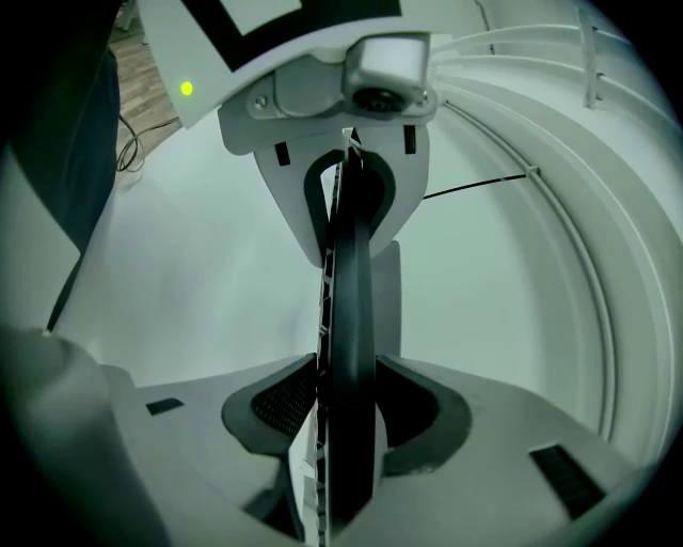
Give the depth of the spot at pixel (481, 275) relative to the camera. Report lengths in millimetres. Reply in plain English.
From the viewpoint of this photo, the spot at pixel (481, 275) is 484 millimetres away.
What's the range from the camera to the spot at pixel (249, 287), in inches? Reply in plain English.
In camera coordinates, the spot at pixel (249, 287) has a depth of 13.1 inches.
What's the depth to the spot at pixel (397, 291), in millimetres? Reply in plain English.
The camera is separated from the spot at pixel (397, 291) by 385 millimetres.
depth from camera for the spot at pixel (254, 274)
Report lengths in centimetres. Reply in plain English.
Along the camera's viewing axis, the spot at pixel (254, 274) is 34.8 centimetres out.
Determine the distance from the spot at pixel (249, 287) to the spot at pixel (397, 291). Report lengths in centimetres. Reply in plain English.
The distance from the spot at pixel (249, 287) to the spot at pixel (397, 291) is 34.9 centimetres.
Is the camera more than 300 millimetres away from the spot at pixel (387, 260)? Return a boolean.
true
